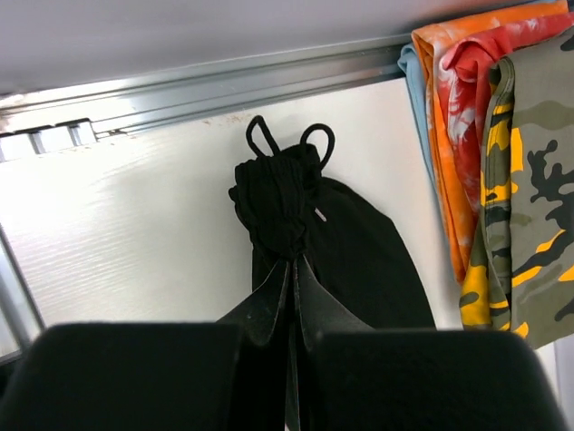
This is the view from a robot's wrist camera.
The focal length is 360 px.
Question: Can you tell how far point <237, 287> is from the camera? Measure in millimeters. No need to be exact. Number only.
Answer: 372

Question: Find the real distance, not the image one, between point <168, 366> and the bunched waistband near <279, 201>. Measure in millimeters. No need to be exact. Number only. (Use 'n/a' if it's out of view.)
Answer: 280

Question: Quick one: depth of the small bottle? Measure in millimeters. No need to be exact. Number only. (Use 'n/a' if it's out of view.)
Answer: n/a

